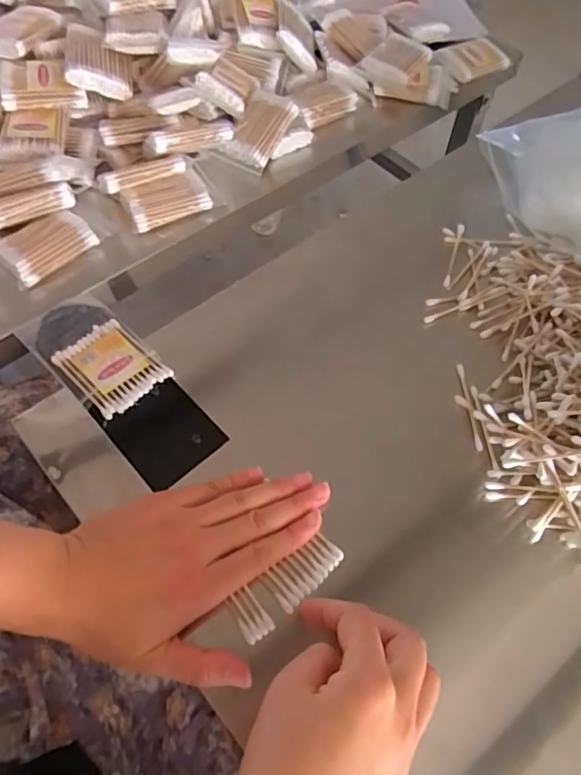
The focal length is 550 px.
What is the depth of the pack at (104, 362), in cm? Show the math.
Edge pixels: (83, 336), (142, 398)
Physical span ≈ 6.3 cm
Span in pixels = √((142 - 83)² + (398 - 336)²) = 86 px
Distance = focal length · physical span / span in pixels = 550 · 6.3 / 86 = 40.3 cm
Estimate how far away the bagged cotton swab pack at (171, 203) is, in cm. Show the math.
Edge pixels: (128, 214), (206, 186)
Physical span ≈ 7.5 cm
Span in pixels = √((206 - 128)² + (214 - 186)²) = 83 px
Distance = focal length · physical span / span in pixels = 550 · 7.5 / 83 = 49.7 cm
